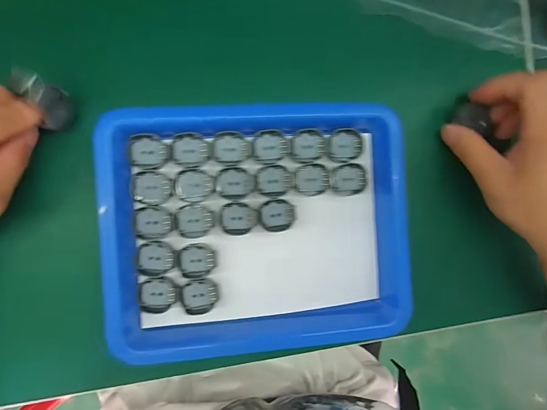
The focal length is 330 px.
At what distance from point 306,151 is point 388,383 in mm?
278

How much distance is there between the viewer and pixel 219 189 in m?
0.242

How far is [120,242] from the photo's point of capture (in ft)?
0.729

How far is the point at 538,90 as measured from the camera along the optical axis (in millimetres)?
215

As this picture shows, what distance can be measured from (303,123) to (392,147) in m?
0.072

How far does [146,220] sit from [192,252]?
40mm

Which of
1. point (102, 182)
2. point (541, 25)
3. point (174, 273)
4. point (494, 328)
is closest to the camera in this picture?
point (102, 182)

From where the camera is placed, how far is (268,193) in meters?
0.248

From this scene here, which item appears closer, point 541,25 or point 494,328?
point 541,25

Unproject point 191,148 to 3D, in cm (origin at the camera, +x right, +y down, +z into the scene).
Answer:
(-6.0, -4.1, 24.0)

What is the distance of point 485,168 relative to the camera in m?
0.243

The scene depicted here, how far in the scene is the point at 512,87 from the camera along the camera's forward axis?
0.740ft

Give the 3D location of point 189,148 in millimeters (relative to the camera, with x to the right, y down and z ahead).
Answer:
(-61, -41, 240)

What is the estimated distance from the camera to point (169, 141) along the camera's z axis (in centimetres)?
23.9

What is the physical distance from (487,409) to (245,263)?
4.226ft

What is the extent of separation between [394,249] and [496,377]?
1151 millimetres

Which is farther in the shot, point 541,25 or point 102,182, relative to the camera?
point 541,25

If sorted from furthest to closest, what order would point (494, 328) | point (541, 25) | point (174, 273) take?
point (494, 328) → point (541, 25) → point (174, 273)

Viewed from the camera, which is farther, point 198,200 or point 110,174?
point 198,200

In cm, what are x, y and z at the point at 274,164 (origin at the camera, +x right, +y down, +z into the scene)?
(0.0, -3.1, 24.8)

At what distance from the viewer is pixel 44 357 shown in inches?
9.88

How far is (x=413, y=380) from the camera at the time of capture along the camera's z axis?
3.339ft

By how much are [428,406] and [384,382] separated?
2.948 feet
